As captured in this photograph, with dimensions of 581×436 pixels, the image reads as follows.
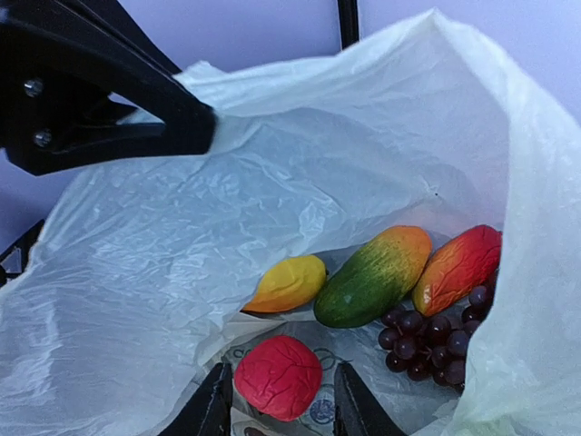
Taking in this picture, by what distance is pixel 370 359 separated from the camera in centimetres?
24.8

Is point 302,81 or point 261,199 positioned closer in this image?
point 302,81

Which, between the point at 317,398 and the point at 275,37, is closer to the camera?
the point at 317,398

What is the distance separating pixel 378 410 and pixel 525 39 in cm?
50.9

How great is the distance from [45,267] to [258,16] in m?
0.535

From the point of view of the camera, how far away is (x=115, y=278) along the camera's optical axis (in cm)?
11.1

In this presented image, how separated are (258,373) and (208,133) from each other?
0.179 metres

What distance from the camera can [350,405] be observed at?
6.8 cm

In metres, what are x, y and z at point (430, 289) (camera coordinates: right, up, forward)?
(0.129, -0.061, 0.244)

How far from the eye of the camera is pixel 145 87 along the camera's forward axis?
7.7 cm

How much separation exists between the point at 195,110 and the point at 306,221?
0.067 m

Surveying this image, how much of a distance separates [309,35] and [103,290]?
0.609 m

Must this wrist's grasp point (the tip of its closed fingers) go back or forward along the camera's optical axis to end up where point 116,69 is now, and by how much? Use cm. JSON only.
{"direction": "back", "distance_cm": 2.2}

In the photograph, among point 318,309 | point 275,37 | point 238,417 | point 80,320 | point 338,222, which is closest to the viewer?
point 80,320

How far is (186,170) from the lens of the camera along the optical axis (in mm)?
112

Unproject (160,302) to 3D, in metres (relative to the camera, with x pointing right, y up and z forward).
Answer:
(-0.052, -0.036, 0.123)

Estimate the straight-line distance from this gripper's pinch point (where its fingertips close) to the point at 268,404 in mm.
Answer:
128

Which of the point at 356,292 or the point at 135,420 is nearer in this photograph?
the point at 135,420

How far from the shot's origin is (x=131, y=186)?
4.24 inches

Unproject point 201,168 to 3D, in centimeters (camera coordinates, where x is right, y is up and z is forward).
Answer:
(-3.1, 1.9, 11.4)

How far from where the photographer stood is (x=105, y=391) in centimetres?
10.6

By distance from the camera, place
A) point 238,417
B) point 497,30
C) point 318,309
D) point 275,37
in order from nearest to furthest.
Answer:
point 238,417 < point 318,309 < point 497,30 < point 275,37

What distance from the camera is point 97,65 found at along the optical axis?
69 mm

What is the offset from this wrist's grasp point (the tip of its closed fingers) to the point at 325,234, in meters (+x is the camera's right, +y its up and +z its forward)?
(0.018, 0.045, 0.038)

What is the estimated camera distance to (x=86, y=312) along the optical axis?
0.102 meters

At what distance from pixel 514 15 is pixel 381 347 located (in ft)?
1.561

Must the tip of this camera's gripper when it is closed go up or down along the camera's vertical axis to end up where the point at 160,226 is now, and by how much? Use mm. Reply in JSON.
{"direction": "up", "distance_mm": 49}
